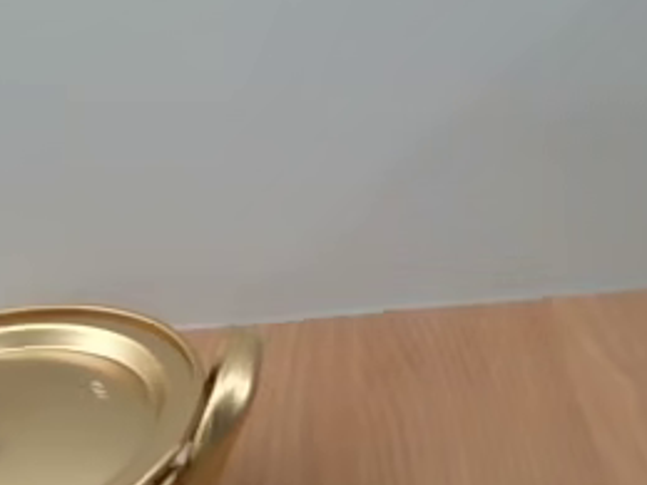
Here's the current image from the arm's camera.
Please compare the spot at x=352, y=182 and the spot at x=265, y=434 and say which is nearer to the camera. Reply in plain English. Answer: The spot at x=265, y=434, by the look of it.
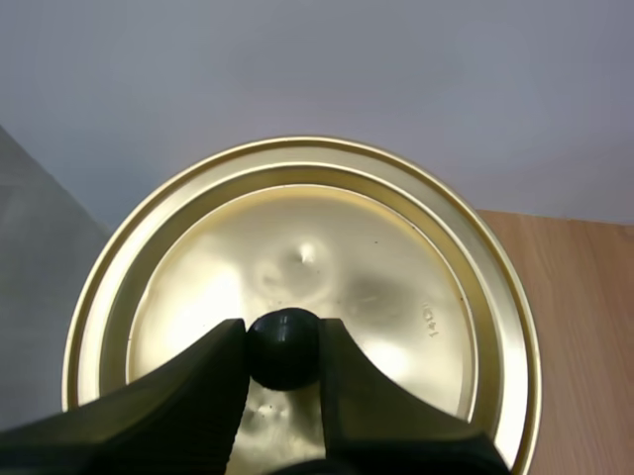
Please compare the spot at x=310, y=61 and the black knob located at x=282, y=348 and say which is nearer to the camera. Reply in plain English. Answer: The black knob located at x=282, y=348, by the look of it.
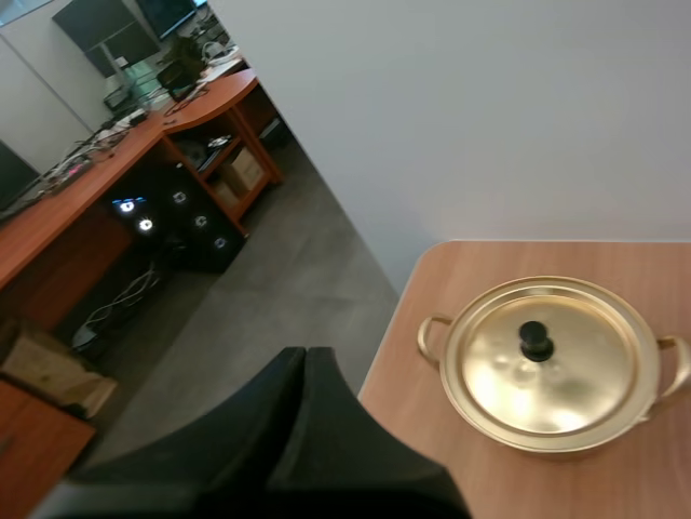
Please compare the spot at x=9, y=194 and the spot at x=479, y=466 and say which is nearer to the camera. Reply in plain English. Answer: The spot at x=479, y=466, by the look of it.
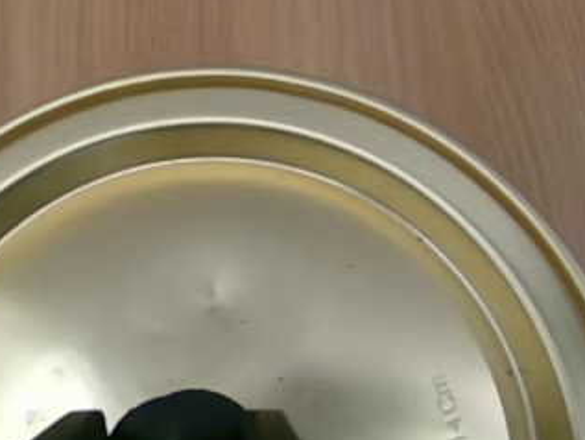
Please compare the spot at x=427, y=17 and the shallow golden metal lid located at x=259, y=278 and say which is nearer to the camera. Reply in plain English. Answer: The shallow golden metal lid located at x=259, y=278, by the look of it.
